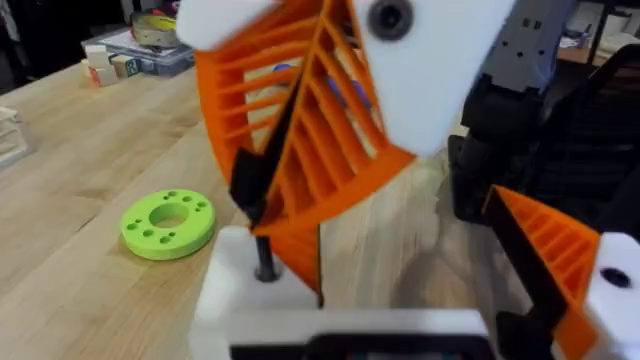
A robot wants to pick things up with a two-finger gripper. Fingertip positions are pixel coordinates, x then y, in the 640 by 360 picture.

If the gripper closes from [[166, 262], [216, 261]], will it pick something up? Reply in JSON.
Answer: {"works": false, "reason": "finger_hits_object"}

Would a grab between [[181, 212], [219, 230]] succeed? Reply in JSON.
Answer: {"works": false, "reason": "finger_hits_object"}

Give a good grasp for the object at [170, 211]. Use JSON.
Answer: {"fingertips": [[117, 245], [215, 241]]}

